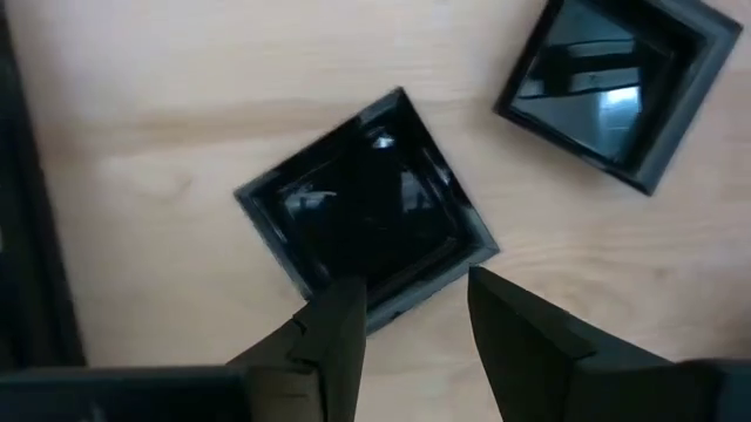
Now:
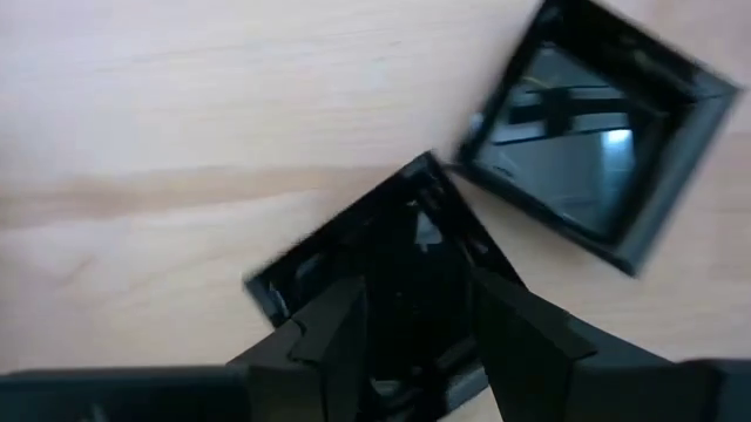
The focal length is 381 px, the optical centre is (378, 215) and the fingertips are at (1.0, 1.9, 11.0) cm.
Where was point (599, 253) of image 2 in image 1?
[619, 177]
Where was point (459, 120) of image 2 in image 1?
[495, 62]
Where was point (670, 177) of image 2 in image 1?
[679, 111]
